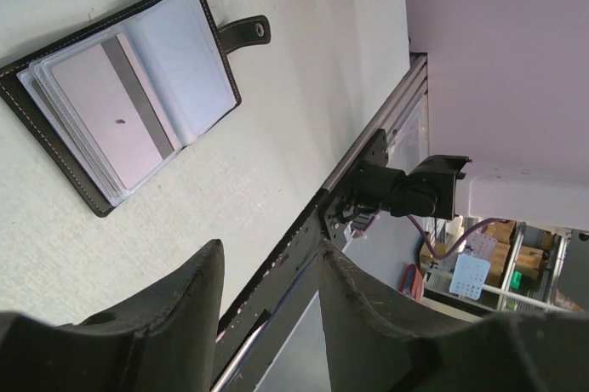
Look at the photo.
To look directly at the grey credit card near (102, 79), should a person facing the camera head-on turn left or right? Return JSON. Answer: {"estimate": "right"}
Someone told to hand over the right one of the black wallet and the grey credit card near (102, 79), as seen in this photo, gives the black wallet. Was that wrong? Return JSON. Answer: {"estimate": "no"}
